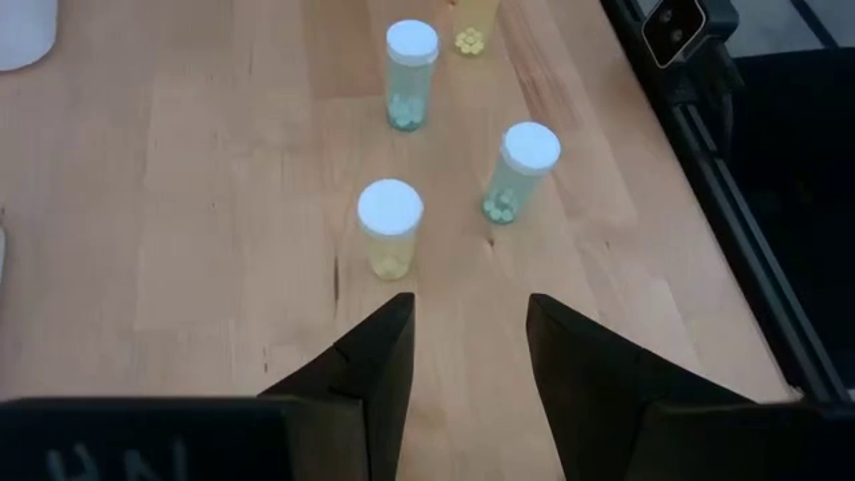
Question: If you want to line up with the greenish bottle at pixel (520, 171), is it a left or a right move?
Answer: Hmm, right.

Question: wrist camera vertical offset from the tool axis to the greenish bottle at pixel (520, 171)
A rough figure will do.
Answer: 17 mm up.

